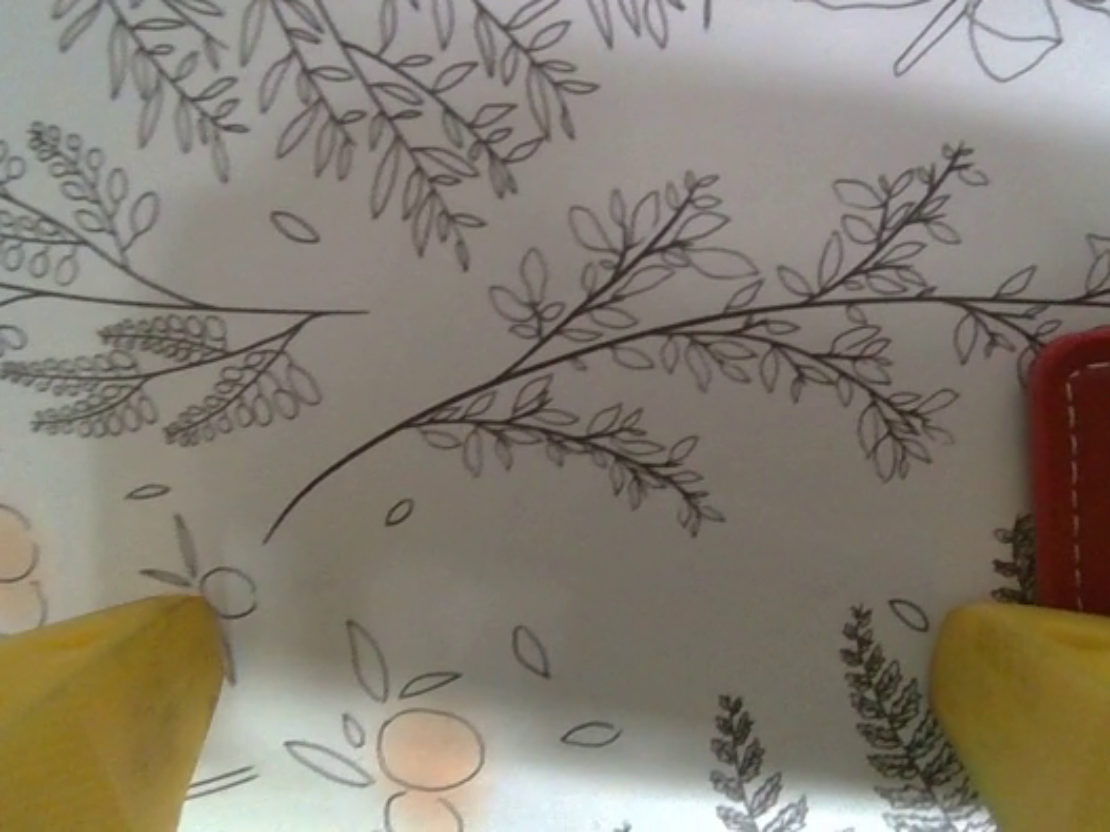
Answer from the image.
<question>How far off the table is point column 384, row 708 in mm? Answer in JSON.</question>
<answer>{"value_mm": 0}</answer>
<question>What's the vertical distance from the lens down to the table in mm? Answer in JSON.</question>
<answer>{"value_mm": 88}</answer>
